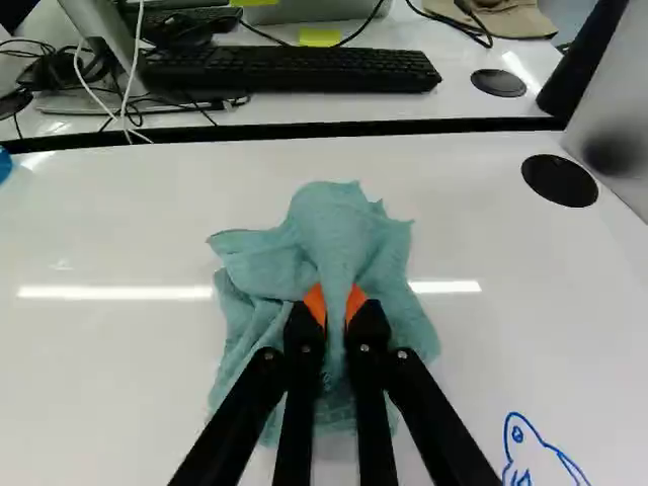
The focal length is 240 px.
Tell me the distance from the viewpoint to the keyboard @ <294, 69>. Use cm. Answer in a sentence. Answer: Along the camera's viewing axis, the keyboard @ <294, 69> is 35.6 cm out.
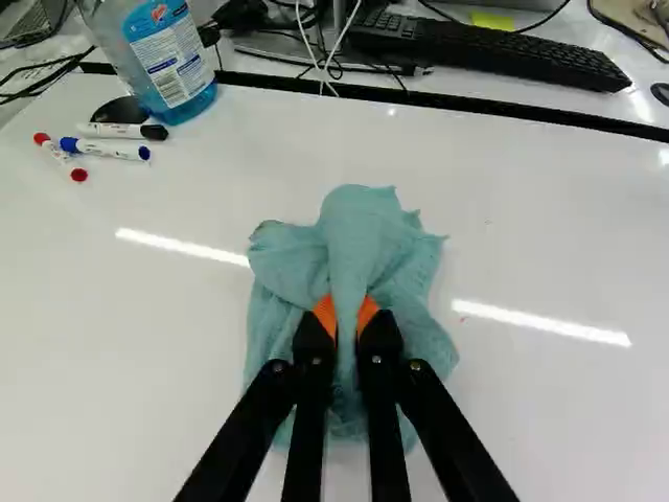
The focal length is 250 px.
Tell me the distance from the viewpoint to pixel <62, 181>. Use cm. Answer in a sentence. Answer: Along the camera's viewing axis, pixel <62, 181> is 28.7 cm out.
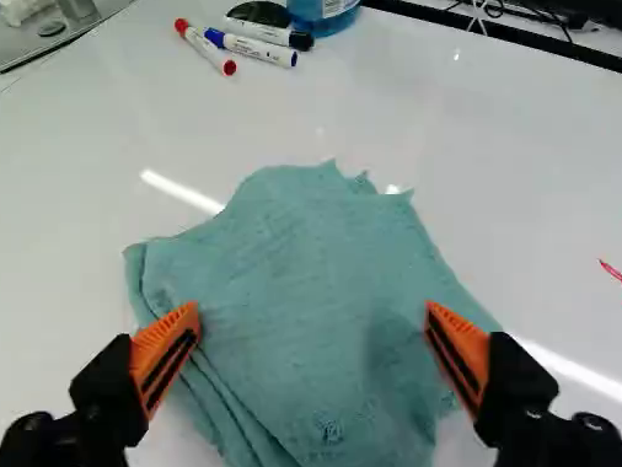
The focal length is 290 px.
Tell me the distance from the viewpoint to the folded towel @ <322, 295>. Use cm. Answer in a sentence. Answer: Along the camera's viewing axis, the folded towel @ <322, 295> is 16.3 cm out.
